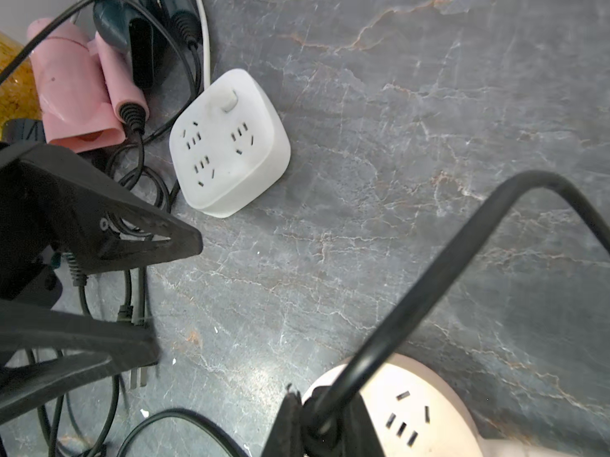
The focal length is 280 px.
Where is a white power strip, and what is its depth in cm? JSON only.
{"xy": [229, 141], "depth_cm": 22.4}
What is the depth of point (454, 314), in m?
0.171
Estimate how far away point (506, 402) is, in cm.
15.4
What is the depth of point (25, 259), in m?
0.135
